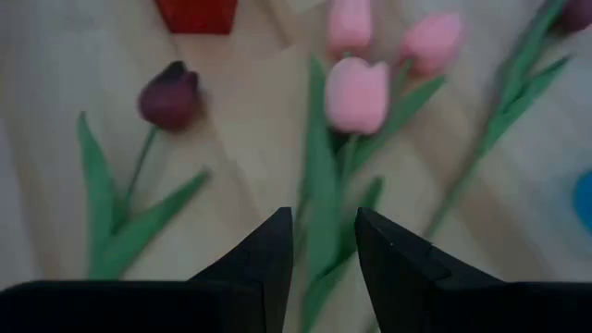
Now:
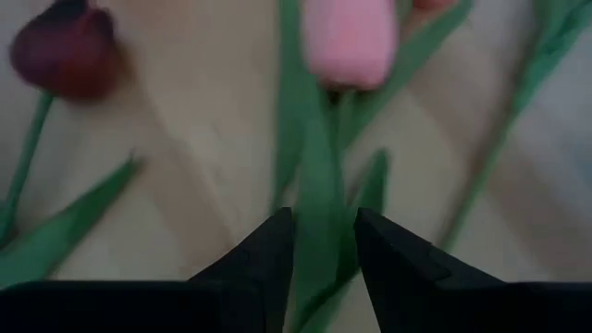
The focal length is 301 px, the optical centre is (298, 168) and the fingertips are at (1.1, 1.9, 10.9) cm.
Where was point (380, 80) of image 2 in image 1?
[378, 128]
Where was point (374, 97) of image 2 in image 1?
[373, 139]
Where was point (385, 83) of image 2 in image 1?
[379, 131]
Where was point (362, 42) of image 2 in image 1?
[365, 102]
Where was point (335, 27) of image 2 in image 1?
[348, 92]
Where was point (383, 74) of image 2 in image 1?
[380, 124]
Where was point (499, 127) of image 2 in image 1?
[468, 164]
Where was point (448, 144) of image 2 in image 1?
[428, 175]
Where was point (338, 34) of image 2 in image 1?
[349, 97]
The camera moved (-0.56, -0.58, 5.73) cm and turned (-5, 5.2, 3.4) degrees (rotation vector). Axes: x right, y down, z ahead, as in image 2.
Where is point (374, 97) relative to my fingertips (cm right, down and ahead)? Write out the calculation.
Same point in image 1: (373, 139)
Lens distortion: small
Without the rotation = (373, 139) rotated by (5, -5.2, -3.4) degrees = (343, 109)
Disparity in x = 343 - 374 = -31 px
Pixels from centre = 343 - 298 = 45 px
Depth = (focal length * move right - pixels from centre * move ahead) / disparity = (301 * (-0.56) - 45 * 5.73) / (-31) = (-168.56 - 257.85) / (-31) = -426.41 / (-31) = 13.8 cm
Right of the camera = (x - centre x) * depth / focal length = (374 - 298) * 13.8 / 301 = 3.5 cm
Down from the camera = (y - centre y) * depth / focal length = (97 - 168) * 13.8 / 301 = -3.3 cm
Offset = (right, down, depth) - fingertips = (3.5, -3.3, 13.8) - (1.1, 1.9, 10.9) = (2.4, -5.2, 2.9) cm
Between the fingers? no
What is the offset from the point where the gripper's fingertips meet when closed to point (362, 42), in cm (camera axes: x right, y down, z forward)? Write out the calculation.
Same point in image 1: (365, 102)
Lens distortion: small
Without the rotation = (365, 102) rotated by (5, -5.2, -3.4) degrees = (333, 72)
Disparity in y = 72 - 42 = 30 px
Pixels from centre = 72 - 168 = -96 px
Depth = (focal length * move down - pixels from centre * move ahead) / disparity = (301 * (-0.58) - (-96) * 5.73) / 30 = (-174.58 - (-550.08)) / 30 = 375.5 / 30 = 12.5 cm
Right of the camera = (x - centre x) * depth / focal length = (362 - 298) * 12.5 / 301 = 2.7 cm
Down from the camera = (y - centre y) * depth / focal length = (42 - 168) * 12.5 / 301 = -5.2 cm
Offset = (right, down, depth) - fingertips = (2.7, -5.2, 12.5) - (1.1, 1.9, 10.9) = (1.6, -7.1, 1.6) cm
Between the fingers? no
